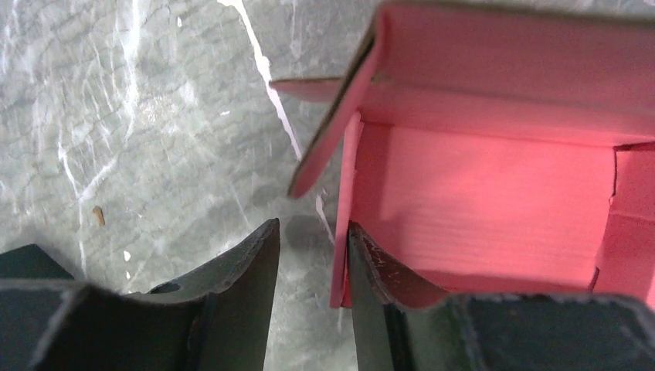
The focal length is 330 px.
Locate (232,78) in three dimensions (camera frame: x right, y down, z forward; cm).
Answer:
(-4.3, -5.0, 15.2)

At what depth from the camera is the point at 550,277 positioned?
0.16 m

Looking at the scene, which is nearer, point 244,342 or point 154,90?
point 244,342

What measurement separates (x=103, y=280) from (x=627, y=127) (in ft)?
0.79

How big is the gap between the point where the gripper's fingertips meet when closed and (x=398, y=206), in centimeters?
4.1

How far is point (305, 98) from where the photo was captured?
147mm

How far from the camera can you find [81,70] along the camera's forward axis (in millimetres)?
155

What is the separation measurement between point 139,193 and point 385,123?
12.3 centimetres

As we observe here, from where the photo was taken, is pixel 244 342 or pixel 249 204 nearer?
pixel 244 342

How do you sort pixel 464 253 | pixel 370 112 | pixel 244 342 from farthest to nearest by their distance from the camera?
pixel 464 253
pixel 370 112
pixel 244 342

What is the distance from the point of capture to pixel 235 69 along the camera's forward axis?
151mm

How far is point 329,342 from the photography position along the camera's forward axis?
169 mm

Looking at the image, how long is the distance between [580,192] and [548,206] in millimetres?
16

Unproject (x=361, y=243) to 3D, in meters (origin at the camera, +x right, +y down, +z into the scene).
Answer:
(0.012, 0.019, 0.111)

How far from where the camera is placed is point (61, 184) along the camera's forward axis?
0.16m

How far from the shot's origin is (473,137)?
15.0 cm

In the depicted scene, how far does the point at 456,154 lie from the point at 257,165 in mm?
92

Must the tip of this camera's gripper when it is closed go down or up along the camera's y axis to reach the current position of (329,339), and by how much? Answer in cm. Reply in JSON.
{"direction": "down", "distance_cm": 6.0}

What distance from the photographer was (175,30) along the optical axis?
150 millimetres

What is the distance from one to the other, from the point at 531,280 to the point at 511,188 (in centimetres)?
4.6

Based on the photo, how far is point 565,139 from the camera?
5.65 inches

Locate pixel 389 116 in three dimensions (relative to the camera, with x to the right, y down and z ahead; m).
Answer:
(0.026, -0.029, 0.137)

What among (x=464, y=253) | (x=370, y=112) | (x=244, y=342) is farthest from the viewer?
(x=464, y=253)

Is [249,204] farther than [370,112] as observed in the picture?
Yes

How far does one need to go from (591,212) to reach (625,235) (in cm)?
1.5

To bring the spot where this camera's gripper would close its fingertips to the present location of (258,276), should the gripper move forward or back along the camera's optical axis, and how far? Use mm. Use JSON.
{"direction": "back", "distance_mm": 47}

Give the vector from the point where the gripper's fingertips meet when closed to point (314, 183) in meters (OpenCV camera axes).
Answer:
(0.001, -0.019, 0.007)
